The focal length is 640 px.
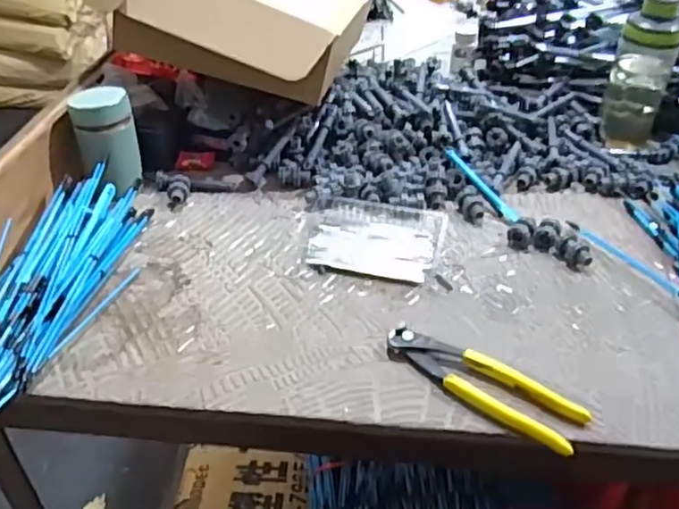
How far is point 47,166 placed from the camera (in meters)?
0.672

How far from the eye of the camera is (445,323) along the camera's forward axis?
1.887ft

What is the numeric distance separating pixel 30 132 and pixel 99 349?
252 mm

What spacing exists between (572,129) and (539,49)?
0.118m

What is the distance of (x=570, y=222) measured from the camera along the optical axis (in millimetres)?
695

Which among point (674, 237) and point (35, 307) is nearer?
point (35, 307)

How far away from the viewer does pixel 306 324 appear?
1.876 ft

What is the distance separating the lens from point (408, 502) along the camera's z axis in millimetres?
813

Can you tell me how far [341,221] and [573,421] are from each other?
12.24 inches

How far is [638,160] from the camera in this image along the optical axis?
778 mm

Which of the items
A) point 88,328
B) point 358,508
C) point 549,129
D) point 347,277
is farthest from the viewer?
point 358,508

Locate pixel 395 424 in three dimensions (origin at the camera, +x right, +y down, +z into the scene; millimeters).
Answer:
(43, 131, 491)

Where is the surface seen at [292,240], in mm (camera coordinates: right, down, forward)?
(-49, -15, 666)

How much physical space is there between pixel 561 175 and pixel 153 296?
48.4cm

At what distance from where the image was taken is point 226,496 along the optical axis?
102.4 cm

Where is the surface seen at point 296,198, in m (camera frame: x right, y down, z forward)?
(-0.050, -0.065, 0.736)

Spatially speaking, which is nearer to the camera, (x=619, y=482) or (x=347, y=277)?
(x=347, y=277)

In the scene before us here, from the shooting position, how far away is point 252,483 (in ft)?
3.386

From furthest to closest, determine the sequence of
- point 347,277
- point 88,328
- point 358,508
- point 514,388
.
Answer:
point 358,508, point 347,277, point 88,328, point 514,388

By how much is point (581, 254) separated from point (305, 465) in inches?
24.46

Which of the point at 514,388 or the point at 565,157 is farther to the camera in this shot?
the point at 565,157

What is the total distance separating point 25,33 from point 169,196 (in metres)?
1.917

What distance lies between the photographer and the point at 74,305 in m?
0.568
